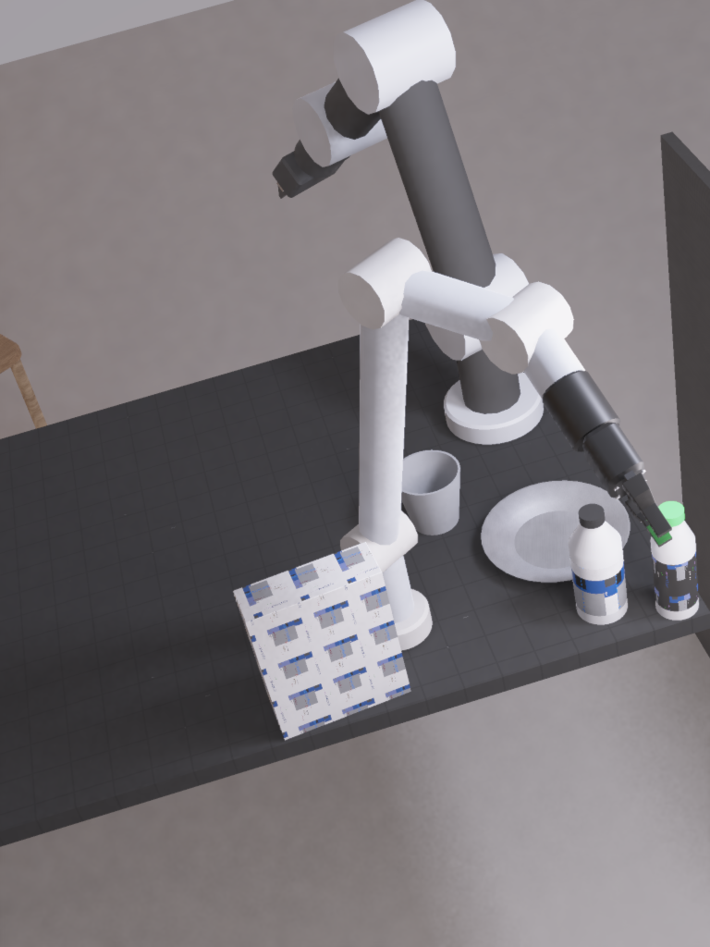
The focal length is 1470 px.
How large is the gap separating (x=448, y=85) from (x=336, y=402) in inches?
121.19

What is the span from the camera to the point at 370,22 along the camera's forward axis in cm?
185.0

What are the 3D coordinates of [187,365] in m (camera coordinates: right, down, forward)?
(-0.460, -0.295, 4.034)

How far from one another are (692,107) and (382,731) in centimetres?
256.8

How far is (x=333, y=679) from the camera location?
171.2 cm

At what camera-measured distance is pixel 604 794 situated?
2.704m

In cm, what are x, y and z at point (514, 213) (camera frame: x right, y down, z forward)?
(46.8, -76.4, 432.2)

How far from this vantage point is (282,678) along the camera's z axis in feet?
5.527

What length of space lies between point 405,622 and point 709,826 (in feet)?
3.541

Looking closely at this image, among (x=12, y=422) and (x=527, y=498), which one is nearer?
(x=527, y=498)

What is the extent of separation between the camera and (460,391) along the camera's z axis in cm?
214.2

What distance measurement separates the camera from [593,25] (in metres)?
5.189

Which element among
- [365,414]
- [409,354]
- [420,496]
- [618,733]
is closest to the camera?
[365,414]

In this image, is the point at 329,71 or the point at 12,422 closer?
the point at 12,422

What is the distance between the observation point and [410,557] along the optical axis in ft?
6.384

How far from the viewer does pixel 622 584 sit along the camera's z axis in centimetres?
176.7

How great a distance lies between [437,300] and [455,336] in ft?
1.909
